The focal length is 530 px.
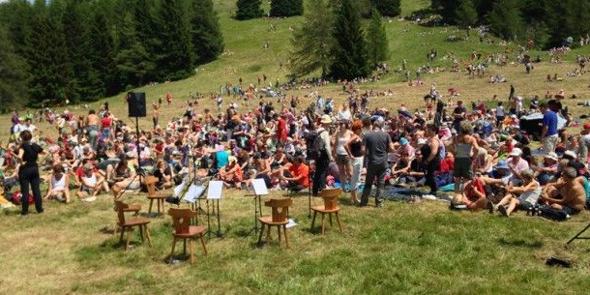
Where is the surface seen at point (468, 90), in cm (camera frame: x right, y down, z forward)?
(1270, -417, 3878)

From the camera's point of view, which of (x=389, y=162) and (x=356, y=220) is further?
(x=389, y=162)

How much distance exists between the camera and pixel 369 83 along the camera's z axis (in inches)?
1976

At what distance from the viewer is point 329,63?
57.9 m

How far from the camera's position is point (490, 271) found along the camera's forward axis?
23.9 ft

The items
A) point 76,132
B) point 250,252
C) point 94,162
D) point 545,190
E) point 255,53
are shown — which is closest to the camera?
point 250,252

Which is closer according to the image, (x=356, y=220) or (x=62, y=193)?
(x=356, y=220)

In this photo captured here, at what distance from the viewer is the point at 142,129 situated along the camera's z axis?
1262 inches

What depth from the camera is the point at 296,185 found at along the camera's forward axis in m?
13.1

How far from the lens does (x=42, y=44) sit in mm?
68325

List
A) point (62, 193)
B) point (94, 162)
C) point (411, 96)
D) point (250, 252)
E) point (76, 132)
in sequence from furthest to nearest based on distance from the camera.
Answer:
1. point (411, 96)
2. point (76, 132)
3. point (94, 162)
4. point (62, 193)
5. point (250, 252)

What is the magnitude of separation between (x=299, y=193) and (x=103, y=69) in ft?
224

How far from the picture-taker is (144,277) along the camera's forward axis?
7819 millimetres

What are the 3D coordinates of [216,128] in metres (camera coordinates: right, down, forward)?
(-3.74, -0.92, 25.17)

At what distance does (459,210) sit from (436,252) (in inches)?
103

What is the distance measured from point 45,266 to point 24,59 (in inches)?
2635

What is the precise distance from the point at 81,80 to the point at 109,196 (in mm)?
62579

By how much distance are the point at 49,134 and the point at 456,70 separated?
35.8 m

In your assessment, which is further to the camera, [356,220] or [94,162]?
[94,162]

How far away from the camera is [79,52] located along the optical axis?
241 feet

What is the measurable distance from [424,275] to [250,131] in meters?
16.1

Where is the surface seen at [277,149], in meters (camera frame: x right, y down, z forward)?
(-0.55, 0.06, 16.33)

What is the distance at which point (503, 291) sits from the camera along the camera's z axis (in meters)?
6.61
